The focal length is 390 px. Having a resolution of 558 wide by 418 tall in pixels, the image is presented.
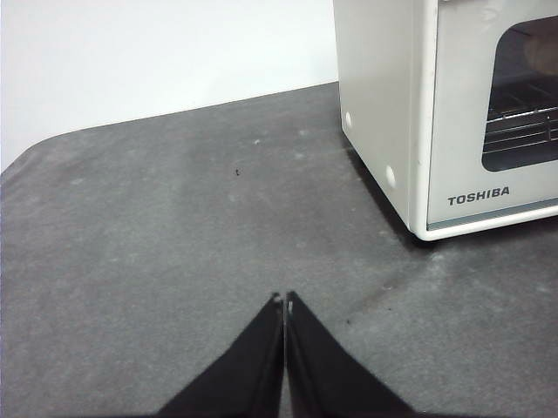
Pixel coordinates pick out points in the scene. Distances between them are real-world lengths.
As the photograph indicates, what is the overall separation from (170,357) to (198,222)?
0.157 m

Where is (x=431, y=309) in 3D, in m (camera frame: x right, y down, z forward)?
(0.094, 0.065, 0.258)

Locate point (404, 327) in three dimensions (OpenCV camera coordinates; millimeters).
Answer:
(74, 75, 250)

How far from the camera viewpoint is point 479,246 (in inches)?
11.82

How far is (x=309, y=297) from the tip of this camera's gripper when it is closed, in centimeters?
16.5

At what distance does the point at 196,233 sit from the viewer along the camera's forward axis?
1.223 feet

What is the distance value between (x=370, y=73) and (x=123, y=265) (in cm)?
26.1

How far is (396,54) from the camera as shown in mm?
238

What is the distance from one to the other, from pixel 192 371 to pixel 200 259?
110mm

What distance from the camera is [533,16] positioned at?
0.201 meters

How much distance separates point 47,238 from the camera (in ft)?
1.338

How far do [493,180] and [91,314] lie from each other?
303 mm

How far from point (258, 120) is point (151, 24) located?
0.749ft

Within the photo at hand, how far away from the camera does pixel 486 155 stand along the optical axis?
24.9 centimetres

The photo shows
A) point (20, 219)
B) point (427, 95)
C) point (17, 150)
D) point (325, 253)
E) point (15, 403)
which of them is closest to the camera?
point (427, 95)

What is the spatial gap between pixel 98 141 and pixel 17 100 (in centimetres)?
16.4

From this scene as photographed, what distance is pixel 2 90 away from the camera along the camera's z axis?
25.33 inches

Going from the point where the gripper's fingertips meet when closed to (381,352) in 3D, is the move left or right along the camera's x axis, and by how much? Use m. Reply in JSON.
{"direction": "right", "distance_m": 0.056}

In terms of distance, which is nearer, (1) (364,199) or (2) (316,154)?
(1) (364,199)

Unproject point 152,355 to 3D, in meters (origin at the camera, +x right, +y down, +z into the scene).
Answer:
(-0.088, 0.097, 0.262)

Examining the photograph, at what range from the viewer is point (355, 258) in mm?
310

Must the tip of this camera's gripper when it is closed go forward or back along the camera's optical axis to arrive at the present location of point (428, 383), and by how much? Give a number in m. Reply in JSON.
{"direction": "forward", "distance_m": 0.094}

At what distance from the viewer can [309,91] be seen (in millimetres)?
680

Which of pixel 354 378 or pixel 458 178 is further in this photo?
pixel 458 178

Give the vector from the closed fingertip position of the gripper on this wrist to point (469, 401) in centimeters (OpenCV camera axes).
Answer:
(9.4, 7.0, 8.2)

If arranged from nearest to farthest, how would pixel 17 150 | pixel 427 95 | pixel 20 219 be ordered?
pixel 427 95 < pixel 20 219 < pixel 17 150

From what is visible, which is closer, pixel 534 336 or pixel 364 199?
pixel 534 336
